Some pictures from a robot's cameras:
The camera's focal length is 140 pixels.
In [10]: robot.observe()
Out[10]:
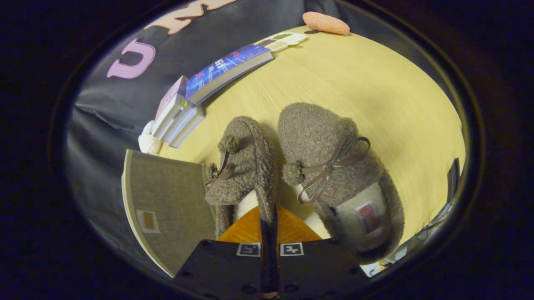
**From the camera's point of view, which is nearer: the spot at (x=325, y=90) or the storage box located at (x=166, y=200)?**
Closer: the storage box located at (x=166, y=200)

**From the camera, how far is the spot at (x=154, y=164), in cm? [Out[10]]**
16.6 centimetres.

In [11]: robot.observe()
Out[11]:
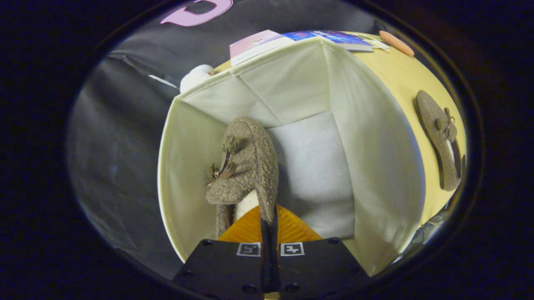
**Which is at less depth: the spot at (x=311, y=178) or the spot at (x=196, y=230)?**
The spot at (x=196, y=230) is in front.

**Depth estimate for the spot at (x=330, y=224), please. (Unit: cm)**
Approximately 17.5 centimetres.

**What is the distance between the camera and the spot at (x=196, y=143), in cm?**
Looks like 17.1 centimetres.

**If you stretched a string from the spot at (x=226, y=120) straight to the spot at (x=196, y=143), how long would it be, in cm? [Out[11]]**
Around 6.9 centimetres.

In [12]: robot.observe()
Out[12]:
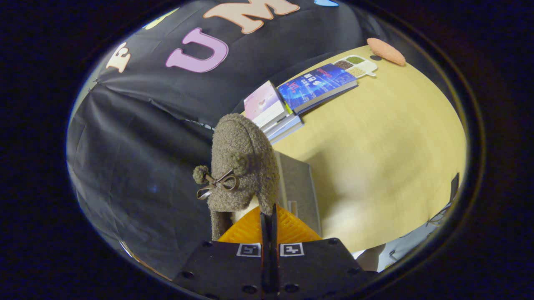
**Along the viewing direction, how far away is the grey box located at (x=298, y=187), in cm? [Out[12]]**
Approximately 27.6 centimetres.

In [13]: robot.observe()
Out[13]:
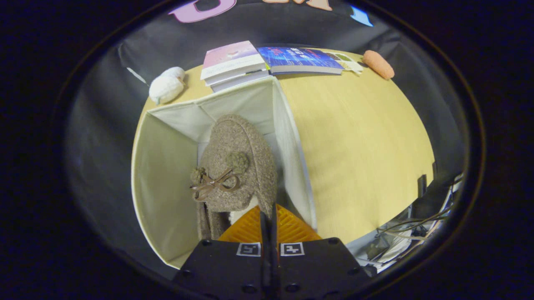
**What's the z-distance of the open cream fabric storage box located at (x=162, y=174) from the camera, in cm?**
16.2 centimetres from the camera.

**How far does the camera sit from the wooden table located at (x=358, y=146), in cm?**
Depth: 28.4 centimetres.

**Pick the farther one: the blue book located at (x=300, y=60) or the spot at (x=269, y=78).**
The more distant is the blue book located at (x=300, y=60).

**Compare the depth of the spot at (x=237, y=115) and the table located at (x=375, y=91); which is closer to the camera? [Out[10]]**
The table located at (x=375, y=91) is in front.

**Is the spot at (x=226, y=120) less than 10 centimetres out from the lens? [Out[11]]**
No.

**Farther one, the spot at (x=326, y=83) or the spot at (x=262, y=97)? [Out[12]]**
The spot at (x=262, y=97) is deeper.

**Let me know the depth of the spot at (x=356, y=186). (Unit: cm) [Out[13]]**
Approximately 25.9 centimetres.

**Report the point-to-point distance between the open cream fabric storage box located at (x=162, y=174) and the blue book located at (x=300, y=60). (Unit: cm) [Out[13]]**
~45.4 centimetres

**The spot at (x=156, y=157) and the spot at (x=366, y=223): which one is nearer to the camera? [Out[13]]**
The spot at (x=156, y=157) is nearer.

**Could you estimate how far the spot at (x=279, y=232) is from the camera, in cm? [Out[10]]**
That's 8.8 centimetres.

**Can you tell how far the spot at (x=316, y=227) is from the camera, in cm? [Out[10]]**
The camera is 15.7 centimetres from the spot at (x=316, y=227).

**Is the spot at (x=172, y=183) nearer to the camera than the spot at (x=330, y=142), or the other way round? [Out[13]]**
Pretty sure it's the spot at (x=172, y=183).

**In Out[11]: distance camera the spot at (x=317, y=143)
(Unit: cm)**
Roughly 20.5 centimetres.

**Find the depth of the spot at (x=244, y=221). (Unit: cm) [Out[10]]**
I'd say 10.4 centimetres.

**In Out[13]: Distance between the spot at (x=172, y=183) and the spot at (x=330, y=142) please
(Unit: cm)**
Best guess: 32.7 centimetres.

